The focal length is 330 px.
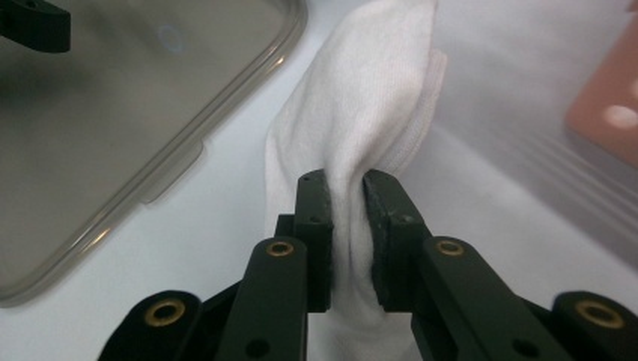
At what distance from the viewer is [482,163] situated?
0.431 feet

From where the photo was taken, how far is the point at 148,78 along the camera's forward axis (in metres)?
0.20

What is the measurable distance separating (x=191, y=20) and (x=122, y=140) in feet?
0.28

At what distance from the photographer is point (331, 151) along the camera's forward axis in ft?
0.34

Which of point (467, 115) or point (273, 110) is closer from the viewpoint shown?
point (467, 115)

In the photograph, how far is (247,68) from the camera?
179 mm

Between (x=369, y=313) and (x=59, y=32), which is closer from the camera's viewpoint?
(x=369, y=313)

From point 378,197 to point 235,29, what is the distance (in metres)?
0.15

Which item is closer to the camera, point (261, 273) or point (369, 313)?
point (261, 273)

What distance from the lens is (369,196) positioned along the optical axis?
3.70 inches

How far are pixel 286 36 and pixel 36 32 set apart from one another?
11.0 centimetres

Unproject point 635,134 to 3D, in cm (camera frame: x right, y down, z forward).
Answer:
(10.1, -1.5, 10.3)

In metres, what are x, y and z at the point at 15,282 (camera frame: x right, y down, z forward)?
(-0.156, 0.052, 0.168)

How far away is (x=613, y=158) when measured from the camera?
0.12 meters

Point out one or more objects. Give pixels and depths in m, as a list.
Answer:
- white sock (361, 113): 0.097 m

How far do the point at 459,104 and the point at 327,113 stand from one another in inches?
2.66

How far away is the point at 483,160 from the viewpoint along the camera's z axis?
0.432 feet

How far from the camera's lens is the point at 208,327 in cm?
6.1
